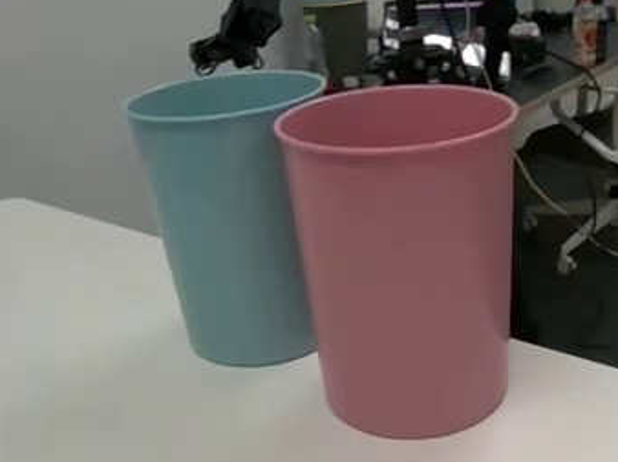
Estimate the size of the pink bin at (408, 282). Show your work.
Physical size: about 26.7 cm
Opposite edges: (395, 86), (395, 439)
Size in pixels = 439 - 86 = 353 px
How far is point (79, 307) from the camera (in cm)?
74.6
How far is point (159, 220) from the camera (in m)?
0.59
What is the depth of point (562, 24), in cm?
268.9
